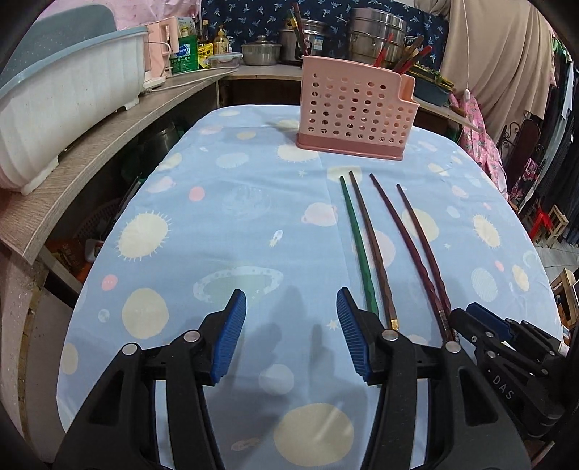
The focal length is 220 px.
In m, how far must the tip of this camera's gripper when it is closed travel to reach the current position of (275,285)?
0.050

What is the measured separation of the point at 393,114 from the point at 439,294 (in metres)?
0.257

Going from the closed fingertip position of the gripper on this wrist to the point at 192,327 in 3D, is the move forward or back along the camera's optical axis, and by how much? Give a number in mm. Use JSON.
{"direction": "forward", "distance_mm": 19}

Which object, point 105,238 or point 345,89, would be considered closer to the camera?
point 345,89

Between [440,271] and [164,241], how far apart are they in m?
0.285

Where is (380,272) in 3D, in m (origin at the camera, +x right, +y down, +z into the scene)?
(0.082, 0.034, 0.187)

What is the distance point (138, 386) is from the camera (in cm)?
4.6

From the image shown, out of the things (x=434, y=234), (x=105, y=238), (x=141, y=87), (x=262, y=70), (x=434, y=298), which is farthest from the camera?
(x=262, y=70)

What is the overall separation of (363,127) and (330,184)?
12.0 cm

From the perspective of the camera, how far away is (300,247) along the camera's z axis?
204 mm

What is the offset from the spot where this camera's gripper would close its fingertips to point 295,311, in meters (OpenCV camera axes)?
(0.004, 0.025, 0.035)

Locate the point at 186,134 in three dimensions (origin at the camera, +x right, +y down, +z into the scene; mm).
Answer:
(-195, -188, 356)

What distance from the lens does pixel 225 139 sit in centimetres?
33.9

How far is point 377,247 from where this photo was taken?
0.671ft

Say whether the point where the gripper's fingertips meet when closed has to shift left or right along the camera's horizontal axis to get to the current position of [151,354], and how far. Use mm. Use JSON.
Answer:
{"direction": "left", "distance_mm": 53}

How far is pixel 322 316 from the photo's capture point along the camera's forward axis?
0.535 feet

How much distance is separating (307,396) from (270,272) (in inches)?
4.12

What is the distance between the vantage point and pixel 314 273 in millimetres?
187

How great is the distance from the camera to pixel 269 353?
0.468 feet

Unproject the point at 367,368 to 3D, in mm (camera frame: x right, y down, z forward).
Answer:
(26, 44, 61)

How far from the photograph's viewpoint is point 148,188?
0.250 m

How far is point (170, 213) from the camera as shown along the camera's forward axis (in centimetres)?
22.3

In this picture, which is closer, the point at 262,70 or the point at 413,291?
the point at 413,291

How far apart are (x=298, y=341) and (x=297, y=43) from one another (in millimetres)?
1100

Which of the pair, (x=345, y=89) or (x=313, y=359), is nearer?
(x=313, y=359)

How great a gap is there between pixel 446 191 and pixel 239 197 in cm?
30.9

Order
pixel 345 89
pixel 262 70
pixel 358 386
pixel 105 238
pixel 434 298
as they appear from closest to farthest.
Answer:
pixel 358 386 < pixel 434 298 < pixel 345 89 < pixel 105 238 < pixel 262 70
